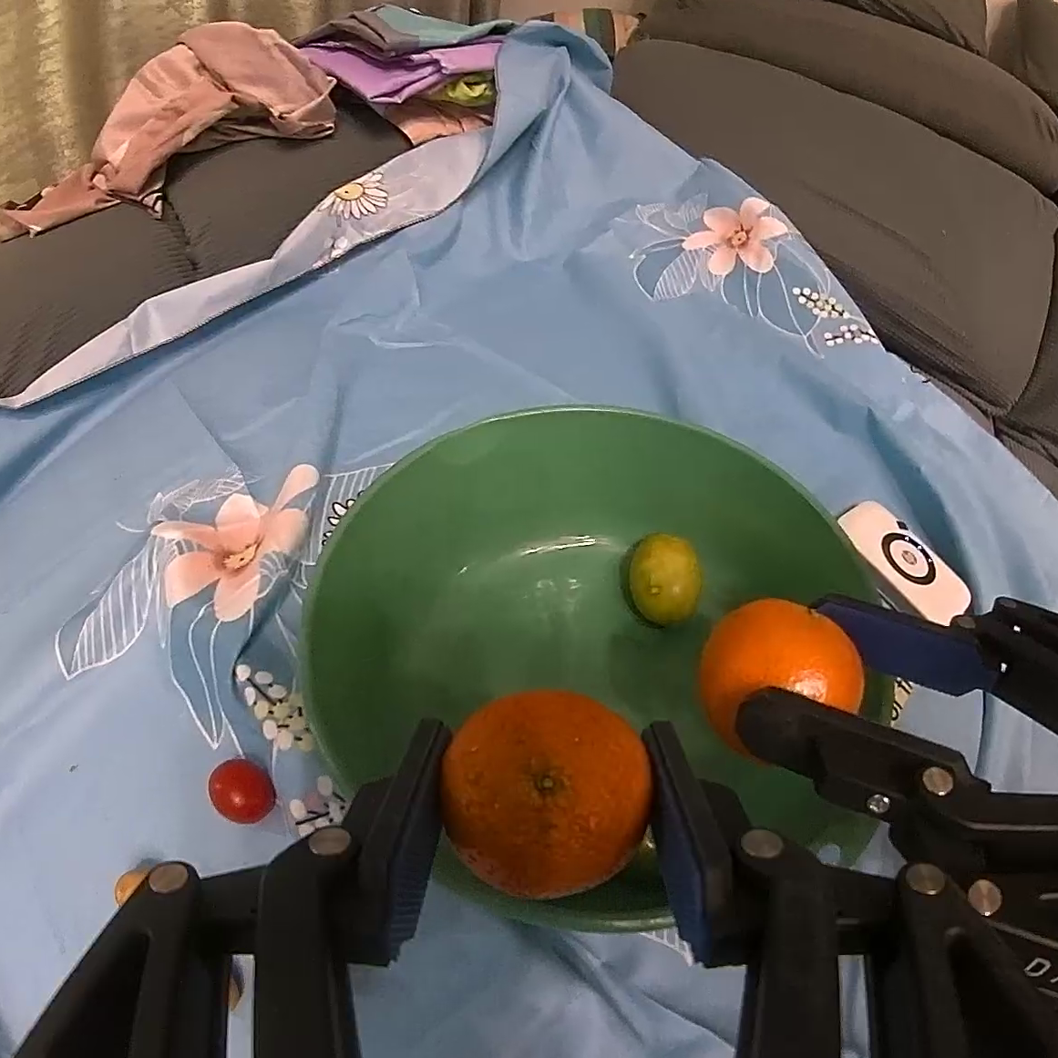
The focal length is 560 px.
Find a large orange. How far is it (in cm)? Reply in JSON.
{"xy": [543, 775], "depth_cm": 9.1}
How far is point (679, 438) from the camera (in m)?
0.237
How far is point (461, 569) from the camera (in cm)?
25.3
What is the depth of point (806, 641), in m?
0.124
